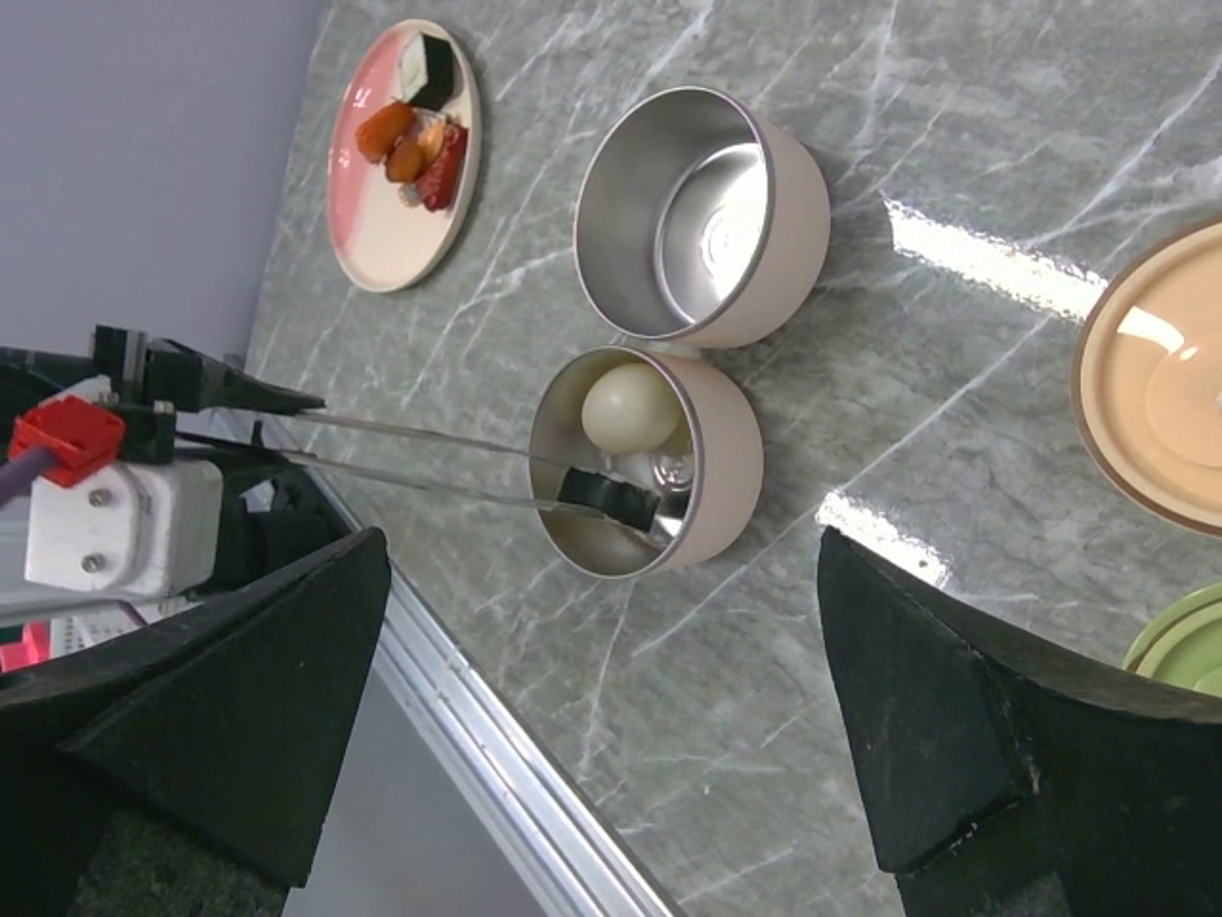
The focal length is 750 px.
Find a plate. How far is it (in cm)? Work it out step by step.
Pixel: (1148, 367)
Edges: (1147, 255), (1147, 507)
Span in the image = 507 - 255 = 252 px
Real span ~ 9.0 cm
Distance from the camera = focal length * real span / span in the image = 750 * 9.0 / 252 = 26.8 cm
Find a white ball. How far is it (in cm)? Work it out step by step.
Pixel: (631, 411)
Edges: (598, 379), (661, 443)
Span in the image = sqrt((661 - 598)**2 + (443 - 379)**2) = 90 px
Real span ~ 4.8 cm
Distance from the camera = focal length * real span / span in the image = 750 * 4.8 / 90 = 40.0 cm
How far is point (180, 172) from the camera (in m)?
0.720
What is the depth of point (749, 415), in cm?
37.2
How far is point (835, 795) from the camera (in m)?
0.362
